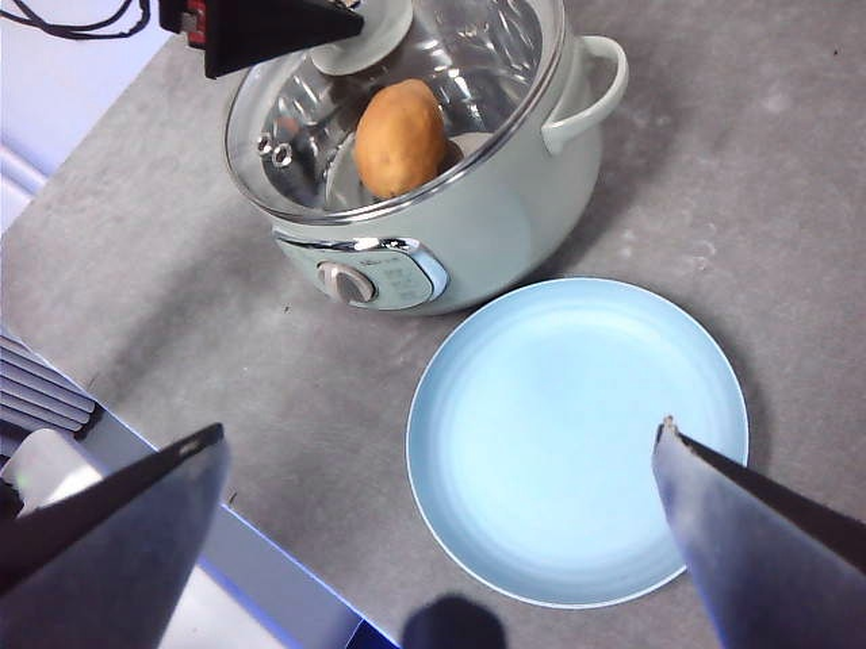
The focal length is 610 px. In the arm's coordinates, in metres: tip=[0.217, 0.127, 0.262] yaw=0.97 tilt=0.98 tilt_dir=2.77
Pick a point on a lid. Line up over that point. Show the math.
Lid: pixel (485, 57)
Going straight down, the gripper lands at: (584, 604)
Error right in the picture ≈ -0.019 m
Error up in the picture ≈ 0.363 m
Picture right, in the arm's axes = (cos(yaw), sin(yaw)) = (cos(0.97), sin(0.97)) = (0.565, 0.825)
Picture up, in the arm's axes = (-sin(yaw), cos(yaw)) = (-0.825, 0.565)
Move = error right × picture right + error up × picture up = -0.019 × (0.565, 0.825) + 0.363 × (-0.825, 0.565) = (-0.310, 0.189) m
Goal = tip + move = (0.217, 0.127) + (-0.310, 0.189) = (-0.093, 0.316) m
Distance to move = √((-0.310)² + 0.189²) = 0.363 m
Lined up already (within 0.02 m)? 0.363 ≥ 0.02, so no
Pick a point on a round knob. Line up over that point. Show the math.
Round knob: pixel (347, 284)
Going straight down, the gripper lands at: (584, 604)
Error right in the picture ≈ -0.119 m
Error up in the picture ≈ 0.182 m
Picture right, in the arm's axes = (cos(yaw), sin(yaw)) = (cos(0.97), sin(0.97)) = (0.565, 0.825)
Picture up, in the arm's axes = (-sin(yaw), cos(yaw)) = (-0.825, 0.565)
Move = error right × picture right + error up × picture up = -0.119 × (0.565, 0.825) + 0.182 × (-0.825, 0.565) = (-0.217, 0.005) m
Goal = tip + move = (0.217, 0.127) + (-0.217, 0.005) = (0.000, 0.132) m
Distance to move = √((-0.217)² + 0.005²) = 0.217 m
Lined up already (within 0.02 m)? 0.217 ≥ 0.02, so no
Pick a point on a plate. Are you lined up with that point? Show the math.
Plate: pixel (545, 395)
Going straight down, the gripper lands at: (584, 604)
Error right in the picture ≈ -0.010 m
Error up in the picture ≈ 0.124 m
Picture right, in the arm's axes = (cos(yaw), sin(yaw)) = (cos(0.97), sin(0.97)) = (0.565, 0.825)
Picture up, in the arm's axes = (-sin(yaw), cos(yaw)) = (-0.825, 0.565)
Move = error right × picture right + error up × picture up = -0.010 × (0.565, 0.825) + 0.124 × (-0.825, 0.565) = (-0.108, 0.062) m
Goal = tip + move = (0.217, 0.127) + (-0.108, 0.062) = (0.109, 0.189) m
Distance to move = √((-0.108)² + 0.062²) = 0.125 m
Lined up (within 0.02 m)? 0.125 ≥ 0.02, so no
